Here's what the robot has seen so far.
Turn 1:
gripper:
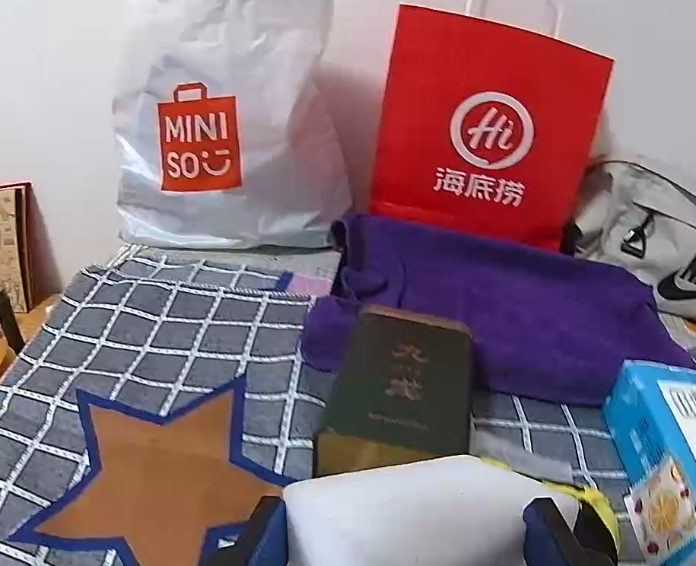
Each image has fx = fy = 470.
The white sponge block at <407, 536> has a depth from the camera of 0.091 meters.
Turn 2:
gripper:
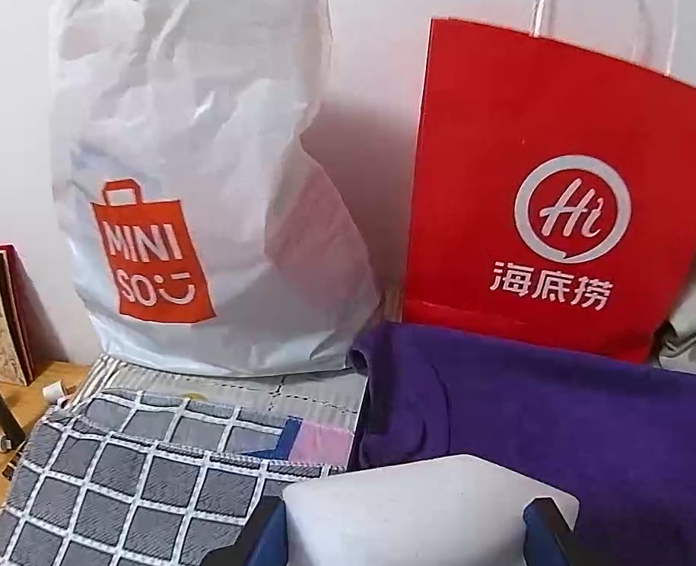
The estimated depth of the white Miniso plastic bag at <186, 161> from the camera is 0.244 meters.
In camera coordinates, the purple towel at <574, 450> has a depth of 0.308 meters.
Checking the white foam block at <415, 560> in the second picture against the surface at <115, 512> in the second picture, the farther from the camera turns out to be the surface at <115, 512> in the second picture.
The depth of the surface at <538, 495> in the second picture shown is 0.109 meters.
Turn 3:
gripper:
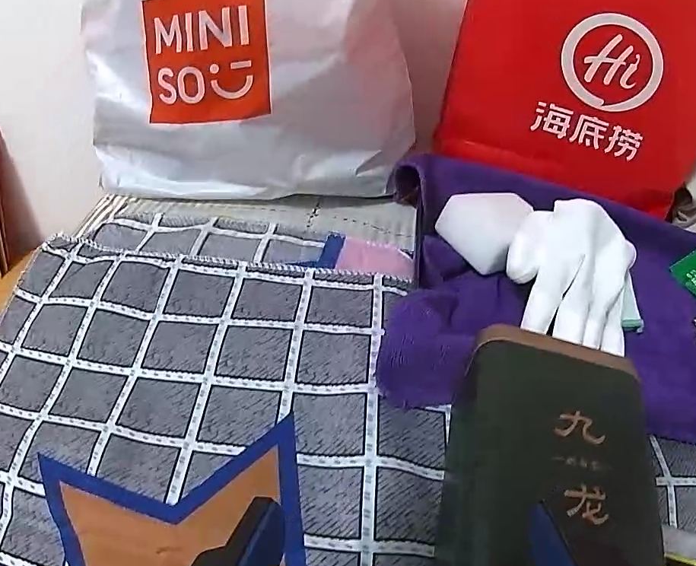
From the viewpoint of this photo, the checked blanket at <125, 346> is 0.240 meters away.
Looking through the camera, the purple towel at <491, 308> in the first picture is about 0.438 meters away.
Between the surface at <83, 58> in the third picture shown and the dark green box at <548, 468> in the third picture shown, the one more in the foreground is the dark green box at <548, 468> in the third picture shown.
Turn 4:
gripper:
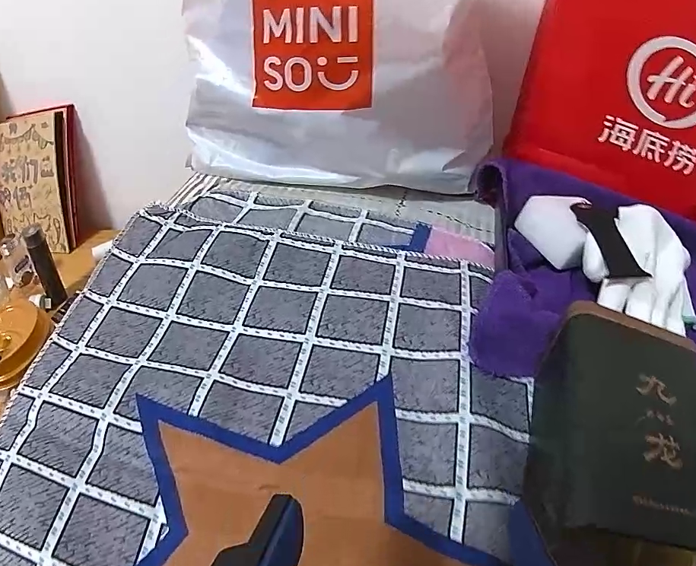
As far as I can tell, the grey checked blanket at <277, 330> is 0.261 meters from the camera.
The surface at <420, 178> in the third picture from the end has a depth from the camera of 0.324 meters.
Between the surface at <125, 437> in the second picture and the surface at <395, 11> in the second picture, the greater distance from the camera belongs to the surface at <395, 11> in the second picture.
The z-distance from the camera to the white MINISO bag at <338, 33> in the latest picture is 0.272 meters.
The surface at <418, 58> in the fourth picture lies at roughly 0.277 meters from the camera.
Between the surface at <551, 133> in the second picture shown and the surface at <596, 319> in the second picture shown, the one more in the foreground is the surface at <551, 133> in the second picture shown.
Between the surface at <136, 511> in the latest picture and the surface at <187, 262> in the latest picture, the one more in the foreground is the surface at <136, 511> in the latest picture.
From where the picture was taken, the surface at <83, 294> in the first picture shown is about 0.395 meters away.
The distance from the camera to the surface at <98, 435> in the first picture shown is 0.269 meters.
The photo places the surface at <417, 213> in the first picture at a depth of 0.518 meters.
